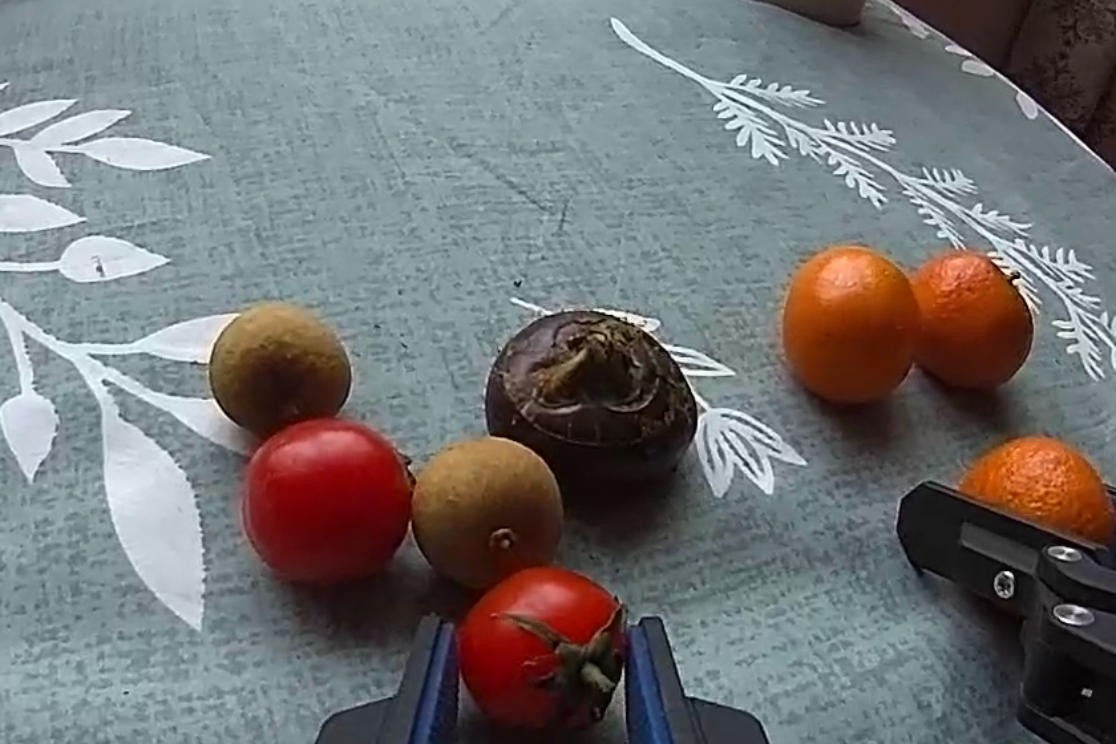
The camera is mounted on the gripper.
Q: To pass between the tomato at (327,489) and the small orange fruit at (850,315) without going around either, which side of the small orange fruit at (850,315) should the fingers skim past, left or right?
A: Left
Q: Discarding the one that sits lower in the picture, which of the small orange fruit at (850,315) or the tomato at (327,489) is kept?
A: The small orange fruit
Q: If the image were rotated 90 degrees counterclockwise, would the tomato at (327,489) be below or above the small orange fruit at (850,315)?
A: Below
